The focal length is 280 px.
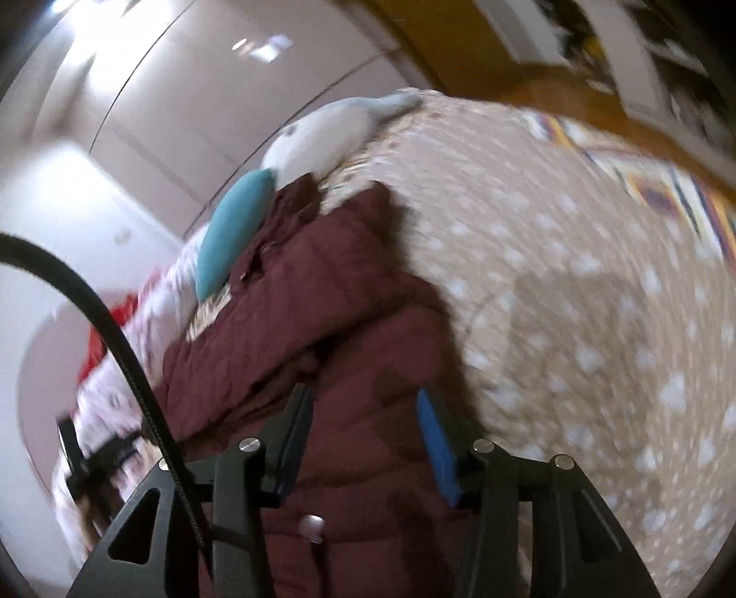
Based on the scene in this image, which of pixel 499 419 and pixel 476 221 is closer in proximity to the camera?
pixel 499 419

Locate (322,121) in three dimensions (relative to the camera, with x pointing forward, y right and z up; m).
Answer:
(0.599, -0.104, 0.507)

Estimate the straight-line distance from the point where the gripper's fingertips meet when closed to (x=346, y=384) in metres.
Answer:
0.06

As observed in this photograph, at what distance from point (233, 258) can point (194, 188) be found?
1563 mm

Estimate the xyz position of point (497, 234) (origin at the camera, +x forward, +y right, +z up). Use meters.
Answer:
(0.199, 0.106, 0.065)

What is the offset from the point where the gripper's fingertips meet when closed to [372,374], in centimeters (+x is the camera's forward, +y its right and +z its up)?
(5.0, 0.5, 0.0)

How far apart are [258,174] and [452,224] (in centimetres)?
63.6

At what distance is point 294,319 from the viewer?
213mm

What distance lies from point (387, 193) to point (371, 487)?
26.3 centimetres

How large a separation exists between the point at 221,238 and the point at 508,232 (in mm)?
737

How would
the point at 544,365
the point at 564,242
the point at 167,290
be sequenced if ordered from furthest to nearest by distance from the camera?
the point at 167,290, the point at 564,242, the point at 544,365

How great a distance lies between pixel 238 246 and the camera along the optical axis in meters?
0.73

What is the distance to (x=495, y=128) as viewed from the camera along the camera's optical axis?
0.30 meters

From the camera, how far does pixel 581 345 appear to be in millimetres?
117

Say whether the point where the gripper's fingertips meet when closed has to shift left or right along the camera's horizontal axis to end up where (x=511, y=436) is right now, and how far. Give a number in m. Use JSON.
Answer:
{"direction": "right", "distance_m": 0.074}

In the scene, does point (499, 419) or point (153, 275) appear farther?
point (153, 275)

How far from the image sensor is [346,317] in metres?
0.20

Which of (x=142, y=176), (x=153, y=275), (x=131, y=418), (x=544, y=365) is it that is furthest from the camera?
(x=142, y=176)

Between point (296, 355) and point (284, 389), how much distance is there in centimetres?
3.6

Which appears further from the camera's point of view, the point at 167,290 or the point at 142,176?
the point at 142,176

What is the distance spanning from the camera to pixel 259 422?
0.23 m

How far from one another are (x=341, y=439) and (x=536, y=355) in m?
0.13

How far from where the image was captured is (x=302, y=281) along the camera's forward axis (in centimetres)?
22.5

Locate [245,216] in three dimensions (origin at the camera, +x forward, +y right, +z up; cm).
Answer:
(69.7, -32.3, 27.8)

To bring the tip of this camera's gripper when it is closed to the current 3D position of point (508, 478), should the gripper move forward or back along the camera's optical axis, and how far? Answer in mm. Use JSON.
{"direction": "back", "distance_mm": 70}

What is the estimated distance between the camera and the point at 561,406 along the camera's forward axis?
0.361 ft

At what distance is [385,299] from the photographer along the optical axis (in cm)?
19.5
